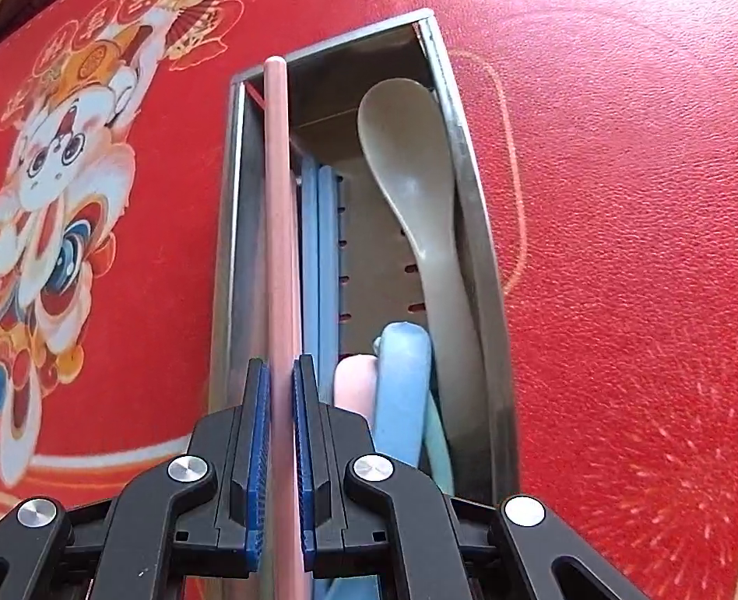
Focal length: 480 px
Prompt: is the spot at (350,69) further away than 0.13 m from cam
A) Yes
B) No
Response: A

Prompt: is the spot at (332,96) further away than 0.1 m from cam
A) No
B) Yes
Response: B

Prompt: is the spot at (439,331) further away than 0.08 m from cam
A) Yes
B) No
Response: A

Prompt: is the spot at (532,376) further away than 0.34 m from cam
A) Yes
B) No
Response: B

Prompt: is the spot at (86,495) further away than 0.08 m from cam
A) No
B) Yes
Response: B

